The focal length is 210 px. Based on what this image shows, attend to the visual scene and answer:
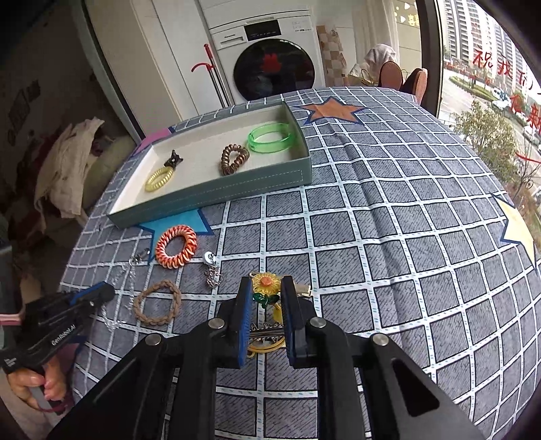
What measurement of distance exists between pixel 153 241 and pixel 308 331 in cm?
22.4

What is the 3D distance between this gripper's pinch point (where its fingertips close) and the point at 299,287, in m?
0.033

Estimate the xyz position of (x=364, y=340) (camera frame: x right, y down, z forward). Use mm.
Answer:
(37, 41, 63)

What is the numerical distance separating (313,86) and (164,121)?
0.925 m

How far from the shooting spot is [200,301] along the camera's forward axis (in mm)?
169

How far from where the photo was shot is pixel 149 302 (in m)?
0.179

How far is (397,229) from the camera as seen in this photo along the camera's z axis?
0.163m

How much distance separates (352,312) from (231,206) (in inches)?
6.49

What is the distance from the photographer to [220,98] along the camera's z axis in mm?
953

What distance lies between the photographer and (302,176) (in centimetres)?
21.4

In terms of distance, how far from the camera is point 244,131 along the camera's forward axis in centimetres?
34.7

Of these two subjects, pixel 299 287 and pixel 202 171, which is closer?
pixel 299 287

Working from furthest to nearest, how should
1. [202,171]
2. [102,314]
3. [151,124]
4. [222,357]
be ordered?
1. [151,124]
2. [202,171]
3. [102,314]
4. [222,357]

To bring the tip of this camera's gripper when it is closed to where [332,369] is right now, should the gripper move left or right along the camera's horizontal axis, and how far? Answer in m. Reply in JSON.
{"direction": "right", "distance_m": 0.019}

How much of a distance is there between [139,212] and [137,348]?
22.9 cm

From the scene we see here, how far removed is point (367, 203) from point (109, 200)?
1.536 ft

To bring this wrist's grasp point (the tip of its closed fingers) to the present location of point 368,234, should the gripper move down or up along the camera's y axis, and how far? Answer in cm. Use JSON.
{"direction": "up", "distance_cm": 3.4}

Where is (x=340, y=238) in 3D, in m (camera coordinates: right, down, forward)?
(0.067, 0.006, 0.175)

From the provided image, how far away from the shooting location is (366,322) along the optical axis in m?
0.127

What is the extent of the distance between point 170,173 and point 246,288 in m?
0.276

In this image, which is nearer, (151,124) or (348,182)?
(348,182)

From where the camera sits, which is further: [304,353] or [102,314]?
[102,314]

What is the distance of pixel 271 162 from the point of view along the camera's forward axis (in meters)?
0.263

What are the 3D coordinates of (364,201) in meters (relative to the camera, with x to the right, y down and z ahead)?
(0.101, -0.030, 0.193)

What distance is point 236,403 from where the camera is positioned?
0.111 metres

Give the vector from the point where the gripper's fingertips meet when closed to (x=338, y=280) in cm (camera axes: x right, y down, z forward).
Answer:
(5.6, 0.2, 2.2)

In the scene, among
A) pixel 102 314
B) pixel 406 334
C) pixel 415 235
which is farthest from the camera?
pixel 102 314
